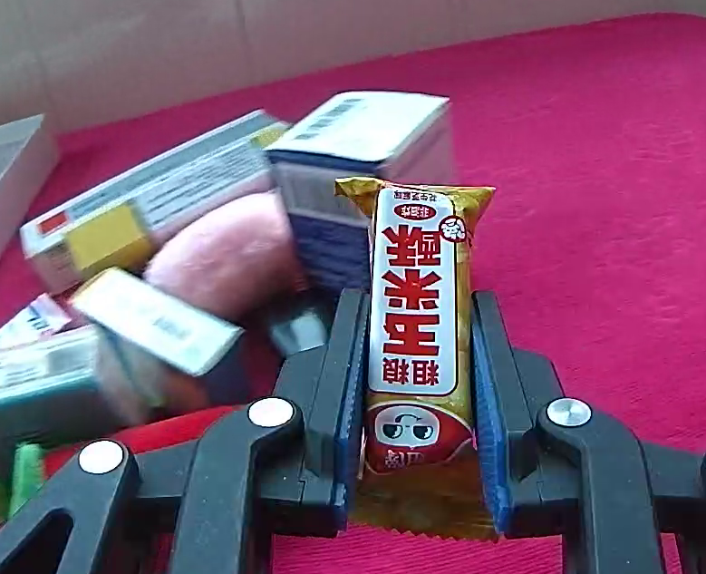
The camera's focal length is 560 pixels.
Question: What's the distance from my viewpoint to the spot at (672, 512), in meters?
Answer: 0.065

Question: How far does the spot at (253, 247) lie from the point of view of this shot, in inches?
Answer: 8.3

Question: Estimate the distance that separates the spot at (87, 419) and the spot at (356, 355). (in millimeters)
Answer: 108

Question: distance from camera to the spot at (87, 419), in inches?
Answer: 6.2

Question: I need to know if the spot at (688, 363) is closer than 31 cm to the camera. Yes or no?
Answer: yes

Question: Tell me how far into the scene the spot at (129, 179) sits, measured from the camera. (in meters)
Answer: 0.306

